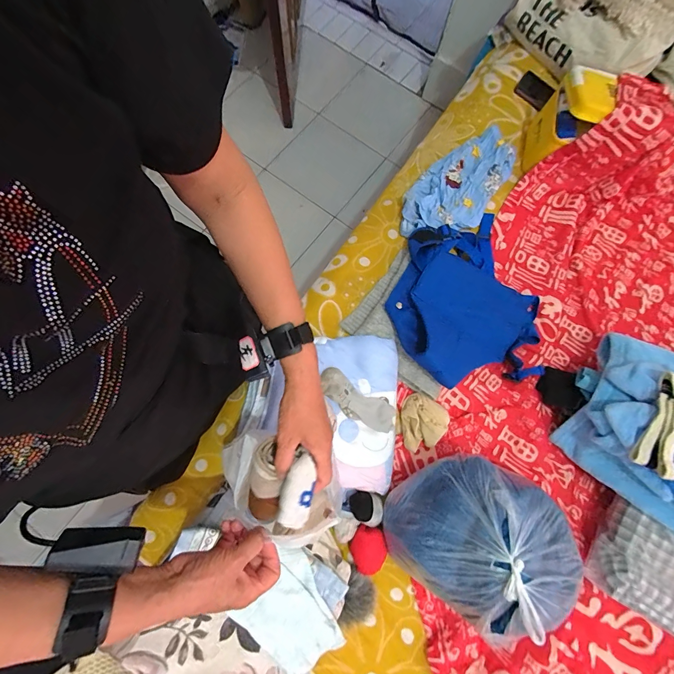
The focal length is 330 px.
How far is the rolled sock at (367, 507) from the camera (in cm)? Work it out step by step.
Edge pixels: (365, 491), (365, 526)
Actual size: about 6.1 cm
Size in pixels = 526 - 491 = 35 px
Depth = focal length * actual size / size in pixels = 330 * 6.1 / 35 = 57.5 cm
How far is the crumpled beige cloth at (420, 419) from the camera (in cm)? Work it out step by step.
Edge pixels: (414, 392), (414, 453)
Actual size: about 11.7 cm
Size in pixels = 453 - 392 = 61 px
Depth = focal length * actual size / size in pixels = 330 * 11.7 / 61 = 63.3 cm
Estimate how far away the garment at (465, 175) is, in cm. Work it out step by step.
Edge pixels: (400, 233), (515, 153)
Actual size: about 32.6 cm
Size in pixels = sqrt((515 - 400)^2 + (233 - 153)^2) = 140 px
Depth = focal length * actual size / size in pixels = 330 * 32.6 / 140 = 76.8 cm
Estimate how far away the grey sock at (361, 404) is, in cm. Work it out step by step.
Edge pixels: (320, 379), (395, 425)
Actual size: about 16.4 cm
Size in pixels = sqrt((395 - 320)^2 + (425 - 379)^2) = 88 px
Depth = focal length * actual size / size in pixels = 330 * 16.4 / 88 = 61.5 cm
